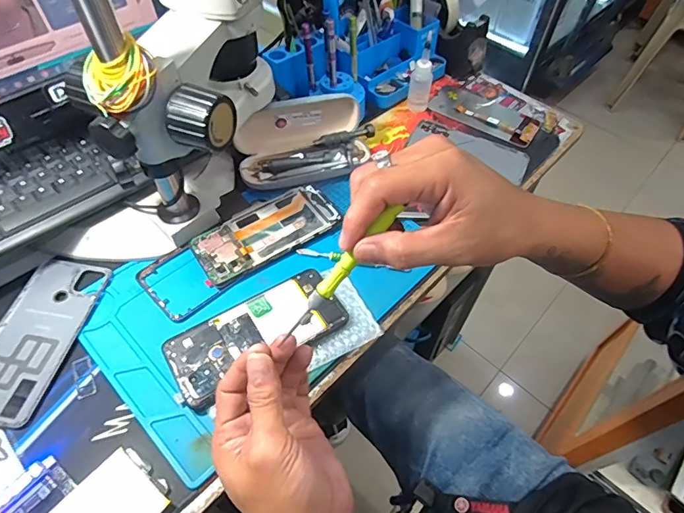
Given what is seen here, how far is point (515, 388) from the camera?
3.747ft

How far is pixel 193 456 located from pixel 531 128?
57.8 cm

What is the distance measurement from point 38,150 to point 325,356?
0.380 metres

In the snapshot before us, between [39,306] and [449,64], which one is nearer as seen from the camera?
[39,306]

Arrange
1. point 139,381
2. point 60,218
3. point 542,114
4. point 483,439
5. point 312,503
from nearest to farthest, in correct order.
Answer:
point 312,503 → point 139,381 → point 60,218 → point 483,439 → point 542,114

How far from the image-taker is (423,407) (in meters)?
0.551

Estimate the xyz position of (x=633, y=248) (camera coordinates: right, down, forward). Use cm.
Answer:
(22.7, -0.6, 33.3)

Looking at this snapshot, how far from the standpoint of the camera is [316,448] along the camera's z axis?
0.318 m

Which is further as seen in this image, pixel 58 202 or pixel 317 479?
pixel 58 202

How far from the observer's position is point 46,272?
1.524 ft

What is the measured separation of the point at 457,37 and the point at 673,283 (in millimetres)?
486

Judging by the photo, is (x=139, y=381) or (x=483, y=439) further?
(x=483, y=439)

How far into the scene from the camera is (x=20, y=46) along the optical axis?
16.22 inches

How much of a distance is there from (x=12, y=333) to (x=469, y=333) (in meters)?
1.025

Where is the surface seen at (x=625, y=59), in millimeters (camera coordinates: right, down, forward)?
(1356, -941, 2045)

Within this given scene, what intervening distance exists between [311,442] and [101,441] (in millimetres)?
185

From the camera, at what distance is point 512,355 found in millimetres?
1193

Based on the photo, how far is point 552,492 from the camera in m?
0.461

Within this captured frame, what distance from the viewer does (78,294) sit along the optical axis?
0.451m

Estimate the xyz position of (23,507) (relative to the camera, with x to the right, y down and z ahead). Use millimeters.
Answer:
(-238, 188, 341)

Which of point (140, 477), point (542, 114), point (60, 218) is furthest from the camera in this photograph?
point (542, 114)

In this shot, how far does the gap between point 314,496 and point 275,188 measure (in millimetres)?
355

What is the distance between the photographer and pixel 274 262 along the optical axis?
1.554ft
